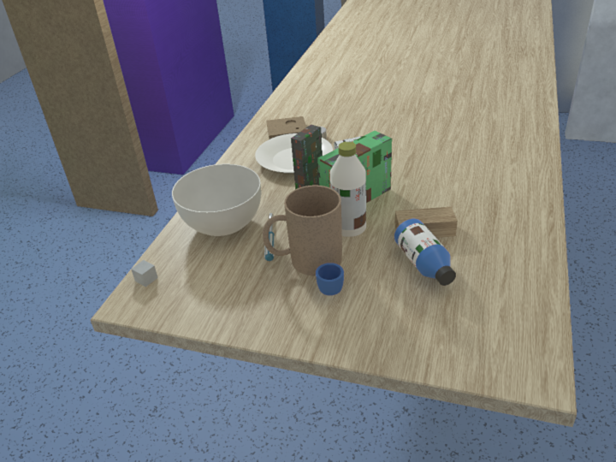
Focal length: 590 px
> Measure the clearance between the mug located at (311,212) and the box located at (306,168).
11.4 centimeters.
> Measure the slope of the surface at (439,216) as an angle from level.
0°.
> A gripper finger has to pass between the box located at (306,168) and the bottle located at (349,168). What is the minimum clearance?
7.5 centimeters.
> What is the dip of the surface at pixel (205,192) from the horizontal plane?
61°.
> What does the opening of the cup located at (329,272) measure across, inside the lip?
3.7 centimeters.
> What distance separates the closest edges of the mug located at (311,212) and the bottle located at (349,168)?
3.2 centimeters.
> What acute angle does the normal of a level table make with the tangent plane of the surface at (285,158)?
90°.
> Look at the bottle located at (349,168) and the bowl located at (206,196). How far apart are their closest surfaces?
12.8 centimeters.
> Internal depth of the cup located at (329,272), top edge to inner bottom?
2.9 centimeters.
